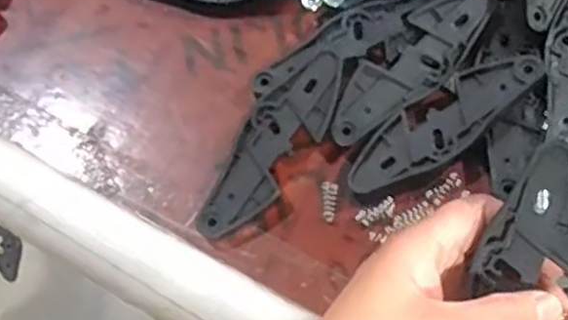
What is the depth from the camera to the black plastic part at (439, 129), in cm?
38.9
